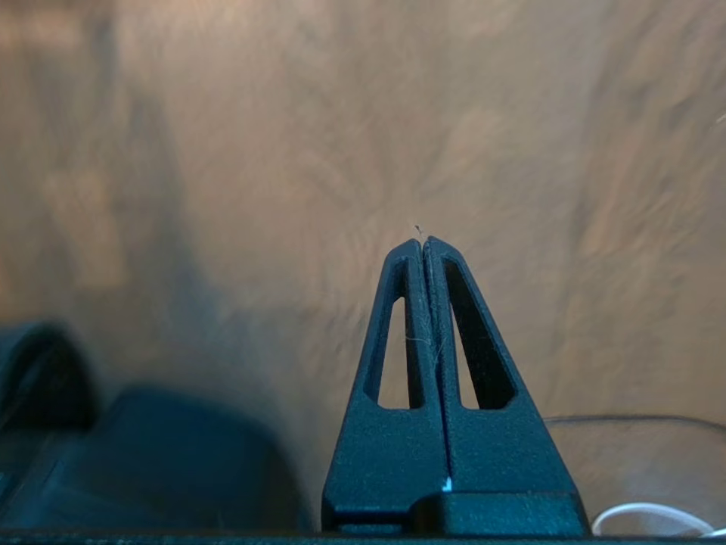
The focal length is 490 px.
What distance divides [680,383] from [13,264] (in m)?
0.743

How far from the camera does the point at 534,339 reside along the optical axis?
1.741 feet

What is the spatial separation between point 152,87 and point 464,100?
0.828 feet

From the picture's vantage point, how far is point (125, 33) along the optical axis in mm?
376

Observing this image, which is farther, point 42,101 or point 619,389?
point 619,389

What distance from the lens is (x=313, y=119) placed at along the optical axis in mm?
410

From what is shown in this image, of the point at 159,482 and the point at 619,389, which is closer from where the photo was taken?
the point at 159,482

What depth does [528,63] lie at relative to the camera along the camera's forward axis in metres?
0.384

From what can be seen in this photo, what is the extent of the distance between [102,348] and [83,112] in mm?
256

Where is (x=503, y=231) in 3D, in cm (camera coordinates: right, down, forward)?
(13.5, -3.9, 46.2)

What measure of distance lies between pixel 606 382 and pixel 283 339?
38.2 centimetres

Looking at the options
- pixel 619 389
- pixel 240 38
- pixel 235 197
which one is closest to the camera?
pixel 240 38

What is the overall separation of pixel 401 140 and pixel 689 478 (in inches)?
25.30

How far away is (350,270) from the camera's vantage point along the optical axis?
0.487 meters

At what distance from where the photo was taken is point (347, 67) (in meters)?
0.388

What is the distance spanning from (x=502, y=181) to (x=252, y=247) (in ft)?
0.795

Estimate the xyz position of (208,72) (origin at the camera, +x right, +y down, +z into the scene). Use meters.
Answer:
(-0.122, -0.158, 0.391)

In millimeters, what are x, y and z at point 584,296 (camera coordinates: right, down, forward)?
(234, 26, 501)

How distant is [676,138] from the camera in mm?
415

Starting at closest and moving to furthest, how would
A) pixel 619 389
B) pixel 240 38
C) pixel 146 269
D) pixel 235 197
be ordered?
pixel 240 38
pixel 235 197
pixel 146 269
pixel 619 389

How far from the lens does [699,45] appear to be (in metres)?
0.377

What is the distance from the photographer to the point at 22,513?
0.315 m
